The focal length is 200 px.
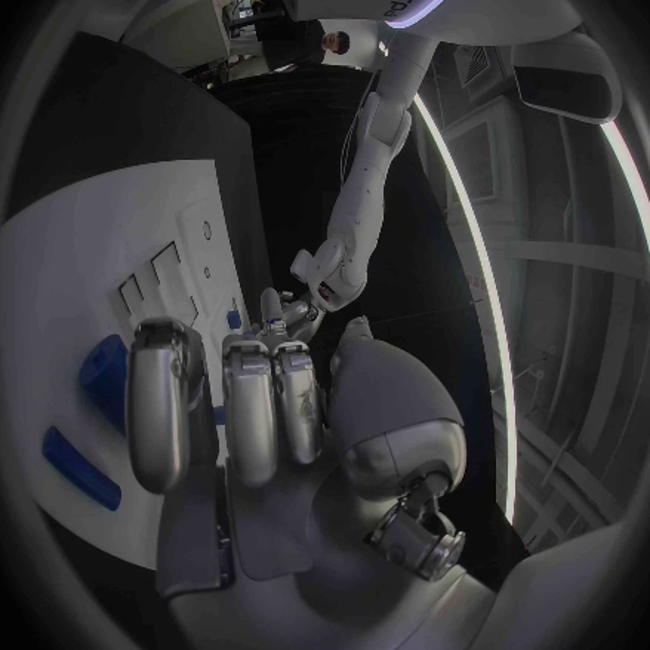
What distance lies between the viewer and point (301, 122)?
38.26 inches

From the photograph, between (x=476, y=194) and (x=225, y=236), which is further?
(x=476, y=194)

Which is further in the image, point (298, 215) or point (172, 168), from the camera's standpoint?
point (298, 215)

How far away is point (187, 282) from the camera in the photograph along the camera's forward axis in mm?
189

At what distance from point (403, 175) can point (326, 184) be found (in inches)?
19.46

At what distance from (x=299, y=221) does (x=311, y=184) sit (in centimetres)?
18.4

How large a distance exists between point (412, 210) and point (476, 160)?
179.6 centimetres

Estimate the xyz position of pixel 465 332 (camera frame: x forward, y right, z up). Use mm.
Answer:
(965, 795, -39)

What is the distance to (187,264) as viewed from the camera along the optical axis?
0.625ft

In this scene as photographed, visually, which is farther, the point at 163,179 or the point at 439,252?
the point at 439,252

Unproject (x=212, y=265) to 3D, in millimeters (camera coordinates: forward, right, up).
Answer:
(255, -162, 67)

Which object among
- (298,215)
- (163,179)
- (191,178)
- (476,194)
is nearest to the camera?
(163,179)

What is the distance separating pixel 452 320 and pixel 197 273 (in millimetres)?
1141

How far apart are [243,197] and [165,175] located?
1.166 feet

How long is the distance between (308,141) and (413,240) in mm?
756

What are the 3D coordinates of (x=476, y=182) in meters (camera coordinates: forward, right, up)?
(1.794, 1.868, 1.394)

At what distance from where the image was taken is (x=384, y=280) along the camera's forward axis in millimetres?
961

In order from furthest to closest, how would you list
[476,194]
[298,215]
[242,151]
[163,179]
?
[476,194], [298,215], [242,151], [163,179]

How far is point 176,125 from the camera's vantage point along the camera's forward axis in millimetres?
151

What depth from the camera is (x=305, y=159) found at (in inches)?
37.04

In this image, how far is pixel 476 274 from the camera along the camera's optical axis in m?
1.99

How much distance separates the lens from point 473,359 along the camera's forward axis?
0.95 metres

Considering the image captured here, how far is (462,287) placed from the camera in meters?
1.00
